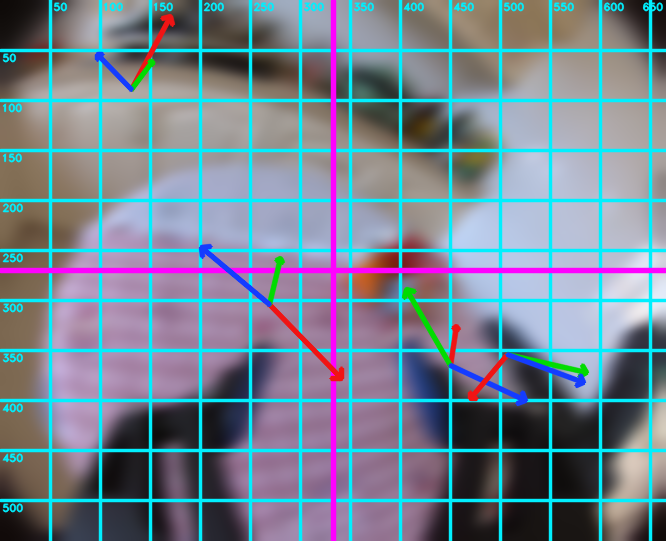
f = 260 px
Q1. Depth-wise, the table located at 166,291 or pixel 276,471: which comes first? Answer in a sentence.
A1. I'd say pixel 276,471.

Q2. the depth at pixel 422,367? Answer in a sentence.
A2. The camera is 9.2 cm from pixel 422,367.

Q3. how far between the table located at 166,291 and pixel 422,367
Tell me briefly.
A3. Best guess: 20.6 cm.

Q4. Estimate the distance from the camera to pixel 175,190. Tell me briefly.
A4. 26.2 cm, roughly.

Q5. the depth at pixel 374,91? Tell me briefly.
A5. Estimated at 67.1 cm.

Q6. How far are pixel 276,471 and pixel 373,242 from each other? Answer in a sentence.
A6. I get 32.0 cm.

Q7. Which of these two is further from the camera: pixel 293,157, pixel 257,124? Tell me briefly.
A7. Looks like pixel 293,157.

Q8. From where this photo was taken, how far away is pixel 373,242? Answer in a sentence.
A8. The depth is 37.9 cm.

